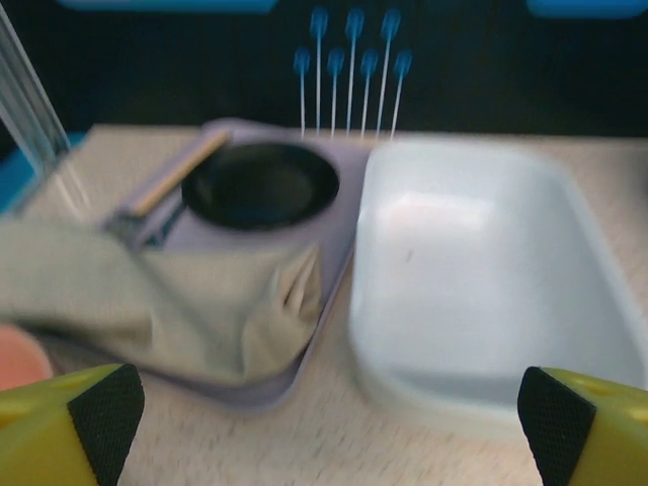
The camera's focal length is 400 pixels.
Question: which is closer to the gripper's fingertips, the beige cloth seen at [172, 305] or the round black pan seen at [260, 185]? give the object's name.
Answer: The beige cloth

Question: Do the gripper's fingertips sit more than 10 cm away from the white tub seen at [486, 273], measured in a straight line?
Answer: Yes

